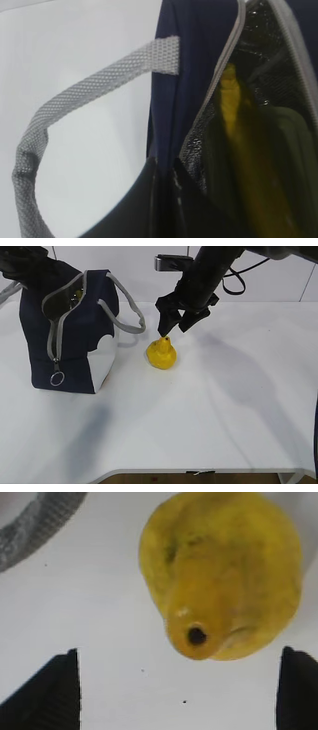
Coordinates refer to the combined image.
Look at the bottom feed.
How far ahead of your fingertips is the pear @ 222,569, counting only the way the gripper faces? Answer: Roughly 4.6 centimetres.
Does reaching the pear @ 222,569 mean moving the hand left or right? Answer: For the pear @ 222,569, it's right.
